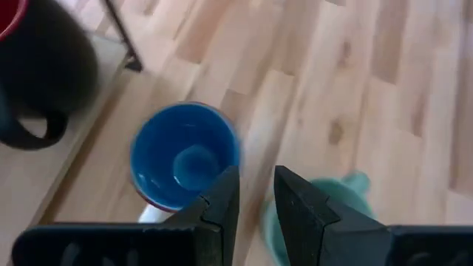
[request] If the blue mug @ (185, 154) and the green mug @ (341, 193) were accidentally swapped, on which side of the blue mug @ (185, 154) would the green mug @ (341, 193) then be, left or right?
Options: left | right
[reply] left
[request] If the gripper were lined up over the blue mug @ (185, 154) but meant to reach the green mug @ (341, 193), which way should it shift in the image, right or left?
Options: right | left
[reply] right
